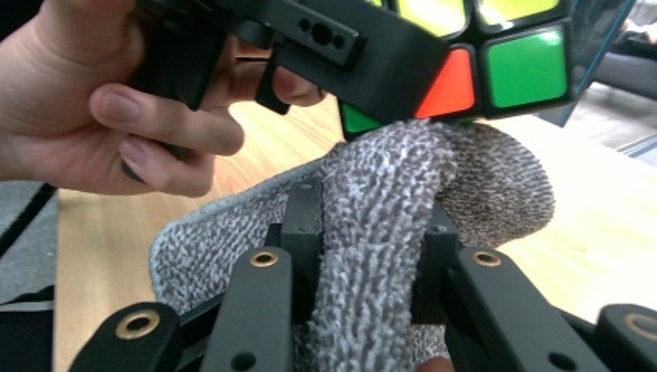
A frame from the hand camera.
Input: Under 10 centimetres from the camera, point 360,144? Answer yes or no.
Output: Yes.
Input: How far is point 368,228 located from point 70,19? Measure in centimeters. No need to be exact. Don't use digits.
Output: Eleven centimetres.
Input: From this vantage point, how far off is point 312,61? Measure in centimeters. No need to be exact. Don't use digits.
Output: Nine centimetres.
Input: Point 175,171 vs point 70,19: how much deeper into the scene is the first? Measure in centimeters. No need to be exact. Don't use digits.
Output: Five centimetres.
